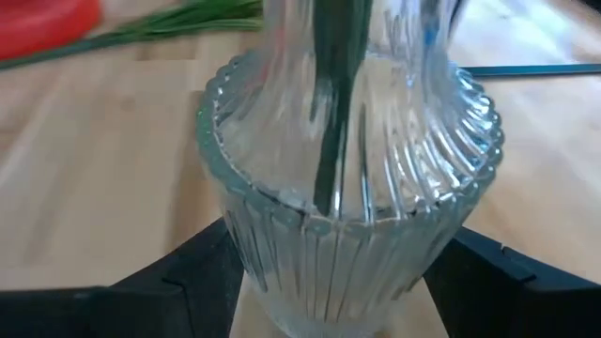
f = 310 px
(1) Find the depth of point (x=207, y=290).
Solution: 6.9 centimetres
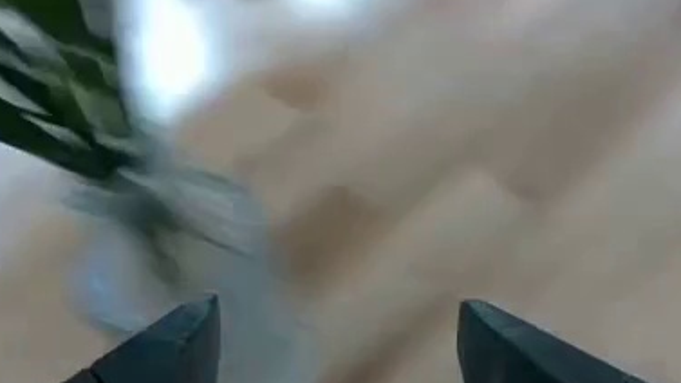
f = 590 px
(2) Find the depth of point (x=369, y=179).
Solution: 30.6 centimetres
